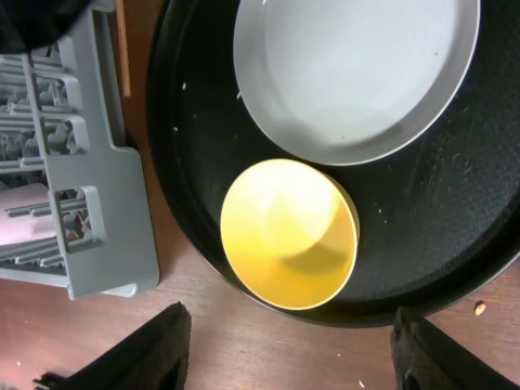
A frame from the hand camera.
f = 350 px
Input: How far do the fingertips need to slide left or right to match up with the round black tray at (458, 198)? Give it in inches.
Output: 4.8 inches right, approximately.
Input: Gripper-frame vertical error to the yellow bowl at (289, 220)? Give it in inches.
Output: Move the gripper 3.3 inches down.
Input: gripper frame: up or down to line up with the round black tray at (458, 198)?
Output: It's down.
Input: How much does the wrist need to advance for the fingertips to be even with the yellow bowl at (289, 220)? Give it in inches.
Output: Still 8.2 inches.
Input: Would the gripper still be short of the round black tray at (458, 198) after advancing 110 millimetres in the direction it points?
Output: yep
